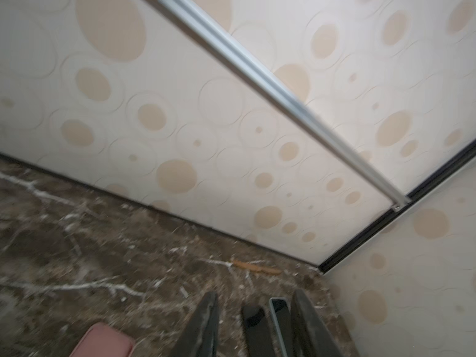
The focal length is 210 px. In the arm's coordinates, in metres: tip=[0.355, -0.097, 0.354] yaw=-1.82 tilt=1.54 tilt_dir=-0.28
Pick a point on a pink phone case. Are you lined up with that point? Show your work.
Pink phone case: pixel (103, 351)
Where the gripper would land, going straight down: below the picture
Error right in the picture ≈ -0.016 m
Error up in the picture ≈ 0.104 m
Picture right, in the arm's axes = (cos(yaw), sin(yaw)) = (cos(-1.82), sin(-1.82)) = (-0.247, -0.969)
Picture up, in the arm's axes = (-sin(yaw), cos(yaw)) = (0.969, -0.247)
Move = error right * picture right + error up * picture up = -0.016 * (-0.247, -0.969) + 0.104 * (0.969, -0.247) = (0.105, -0.010) m
Target = tip + move = (0.355, -0.097) + (0.105, -0.010) = (0.460, -0.107) m
Length of the move = sqrt(0.105^2 + (-0.010)^2) = 0.105 m
Lined up (within 0.02 m)? 0.105 >= 0.02, so no
